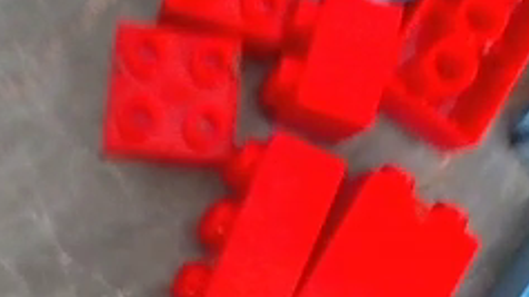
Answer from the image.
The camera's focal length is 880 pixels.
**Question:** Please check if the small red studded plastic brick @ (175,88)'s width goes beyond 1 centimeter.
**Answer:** Yes

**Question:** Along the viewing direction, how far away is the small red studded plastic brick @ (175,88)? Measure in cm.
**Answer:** 21.2 centimeters

